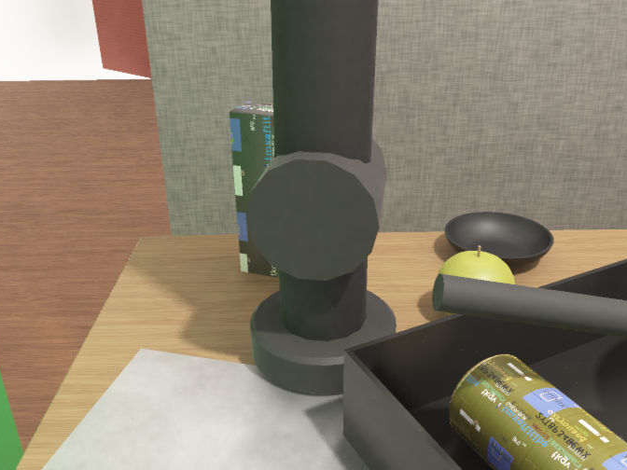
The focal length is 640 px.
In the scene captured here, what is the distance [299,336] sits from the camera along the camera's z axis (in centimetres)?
51.0

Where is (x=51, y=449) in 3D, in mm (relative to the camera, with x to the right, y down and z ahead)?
(-186, 153, 456)

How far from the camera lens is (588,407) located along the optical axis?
0.48m

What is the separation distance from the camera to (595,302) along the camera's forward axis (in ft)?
1.22

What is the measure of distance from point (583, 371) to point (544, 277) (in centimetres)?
16.3

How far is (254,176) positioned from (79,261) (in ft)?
5.88

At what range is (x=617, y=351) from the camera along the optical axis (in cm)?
53.9

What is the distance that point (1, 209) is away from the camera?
8.741 feet

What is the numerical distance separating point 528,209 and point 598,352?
1.458 ft

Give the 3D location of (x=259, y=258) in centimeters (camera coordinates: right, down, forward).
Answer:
(-5.6, 2.5, 66.7)

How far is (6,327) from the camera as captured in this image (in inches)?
74.14

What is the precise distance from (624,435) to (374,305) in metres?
0.21

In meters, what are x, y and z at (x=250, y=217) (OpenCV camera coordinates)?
(-0.044, -0.012, 0.448)

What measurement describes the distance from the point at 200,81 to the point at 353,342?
1.655ft

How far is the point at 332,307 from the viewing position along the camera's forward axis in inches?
19.35

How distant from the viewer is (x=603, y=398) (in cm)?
48.6

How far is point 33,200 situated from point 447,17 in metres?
2.35

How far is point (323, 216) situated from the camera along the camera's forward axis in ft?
1.44
